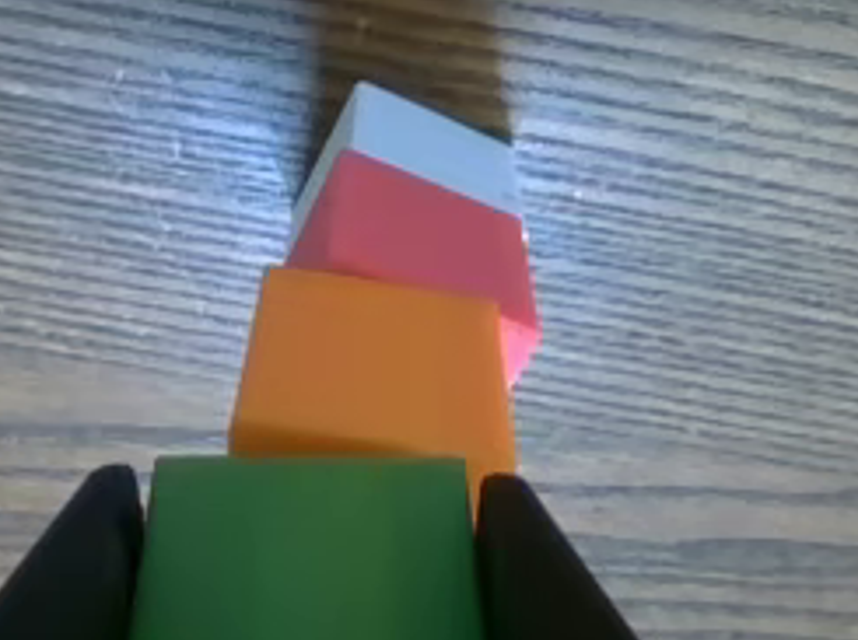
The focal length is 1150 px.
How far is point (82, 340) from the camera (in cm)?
19.2
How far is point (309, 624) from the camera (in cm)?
8.3
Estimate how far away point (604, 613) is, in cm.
7.6
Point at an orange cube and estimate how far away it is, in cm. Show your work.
Pixel: (376, 361)
Endpoints: (245, 358), (508, 399)
Size in pixels = √((508 − 245)² + (399 − 358)²) = 266 px
True size ≈ 2.6 cm
Distance = focal length × true size ÷ size in pixels = 1150 × 2.6 ÷ 266 = 11.2 cm
